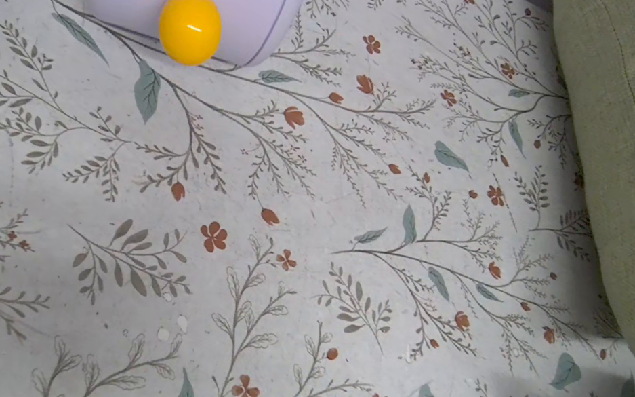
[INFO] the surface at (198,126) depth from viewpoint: 26.7 cm
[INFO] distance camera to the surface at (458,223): 34.5 cm
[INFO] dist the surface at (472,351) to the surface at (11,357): 26.2 cm
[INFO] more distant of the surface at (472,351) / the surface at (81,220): the surface at (472,351)
